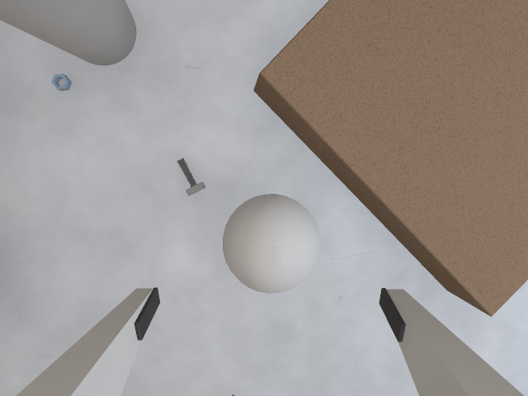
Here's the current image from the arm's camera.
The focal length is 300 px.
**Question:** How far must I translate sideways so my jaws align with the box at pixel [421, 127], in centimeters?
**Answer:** 9.9 to the right

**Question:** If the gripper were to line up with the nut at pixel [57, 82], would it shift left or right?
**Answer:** left

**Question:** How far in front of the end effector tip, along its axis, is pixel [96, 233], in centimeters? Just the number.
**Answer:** 10.6

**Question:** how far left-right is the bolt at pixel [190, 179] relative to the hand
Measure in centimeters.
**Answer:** 5.7 to the left

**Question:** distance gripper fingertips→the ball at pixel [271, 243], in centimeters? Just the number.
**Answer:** 6.1

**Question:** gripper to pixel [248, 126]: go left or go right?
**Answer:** left

